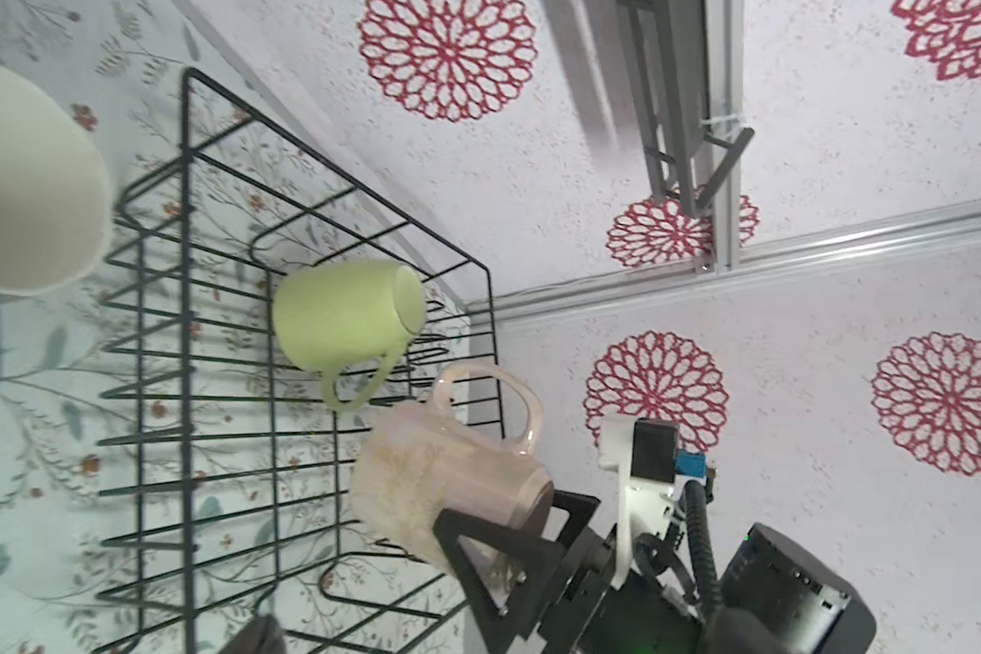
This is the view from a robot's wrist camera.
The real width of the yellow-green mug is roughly 121mm.
